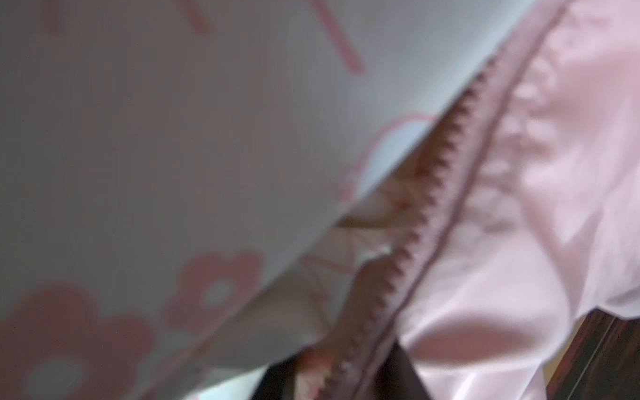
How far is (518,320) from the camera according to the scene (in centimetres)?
11.2

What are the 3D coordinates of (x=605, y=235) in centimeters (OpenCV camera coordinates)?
(9.9, 1.1, 10.5)

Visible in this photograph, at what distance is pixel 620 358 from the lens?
57.9 centimetres

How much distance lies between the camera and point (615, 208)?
0.319 ft

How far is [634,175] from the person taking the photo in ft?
0.295

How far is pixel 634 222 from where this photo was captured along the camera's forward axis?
0.346ft

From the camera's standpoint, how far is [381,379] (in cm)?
8.4

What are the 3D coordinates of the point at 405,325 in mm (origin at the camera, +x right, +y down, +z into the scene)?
(24, 32, 89)

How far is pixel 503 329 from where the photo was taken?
0.370 feet

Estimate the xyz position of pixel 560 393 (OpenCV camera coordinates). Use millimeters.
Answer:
(493, 369, 641)

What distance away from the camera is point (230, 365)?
0.093 m

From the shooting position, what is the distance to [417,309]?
0.090 metres
